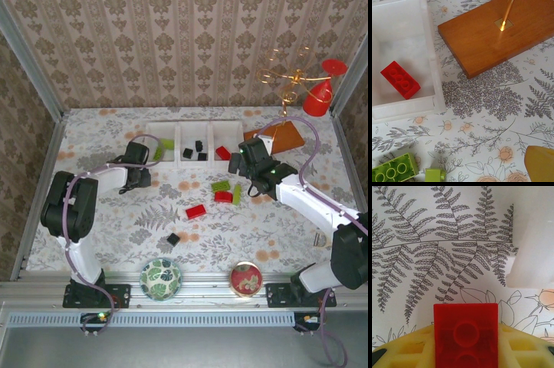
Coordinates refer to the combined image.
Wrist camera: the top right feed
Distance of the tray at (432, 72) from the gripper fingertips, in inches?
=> Around 4.8 in
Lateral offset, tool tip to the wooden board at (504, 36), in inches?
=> Right: 4.1 in
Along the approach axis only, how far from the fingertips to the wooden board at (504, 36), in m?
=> Around 0.219 m
